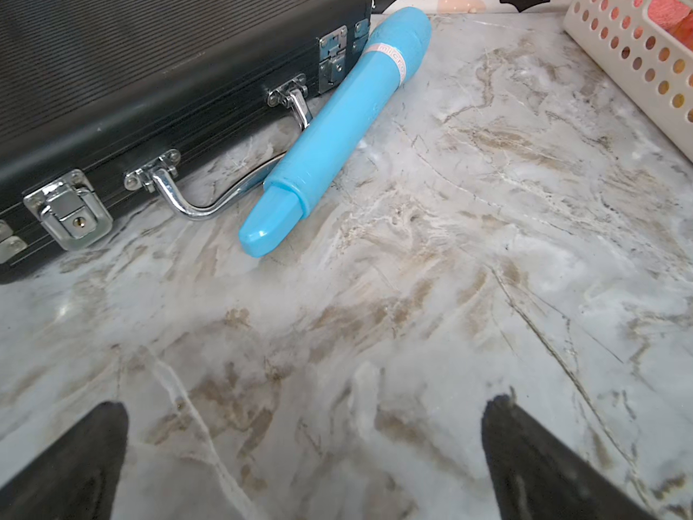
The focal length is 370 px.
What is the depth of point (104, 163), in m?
0.188
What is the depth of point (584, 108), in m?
0.280
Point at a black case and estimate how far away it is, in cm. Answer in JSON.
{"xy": [124, 60], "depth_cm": 21.1}
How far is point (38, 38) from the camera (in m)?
0.232
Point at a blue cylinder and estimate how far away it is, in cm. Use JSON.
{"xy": [297, 182], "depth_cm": 19.9}
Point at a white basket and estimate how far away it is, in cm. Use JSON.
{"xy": [665, 77], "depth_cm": 25.2}
